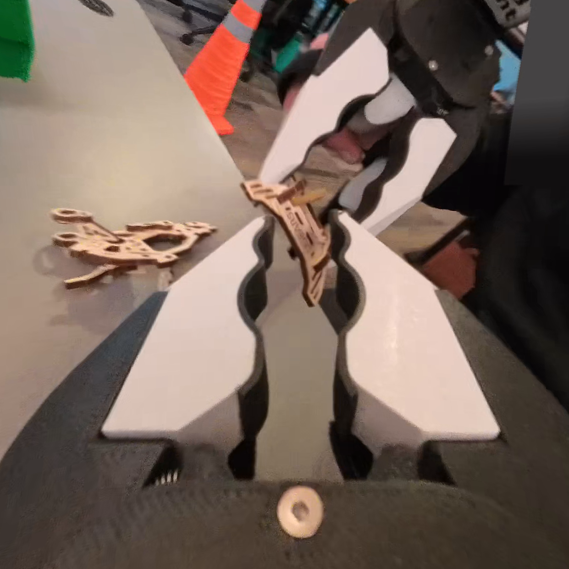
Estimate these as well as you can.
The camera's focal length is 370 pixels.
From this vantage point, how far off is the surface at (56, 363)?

Its depth is about 169 mm.

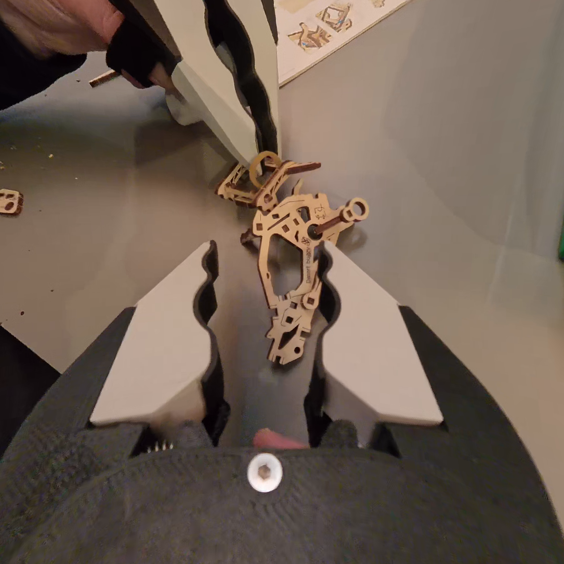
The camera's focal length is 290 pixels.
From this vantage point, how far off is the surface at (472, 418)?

Its depth is about 65 mm.

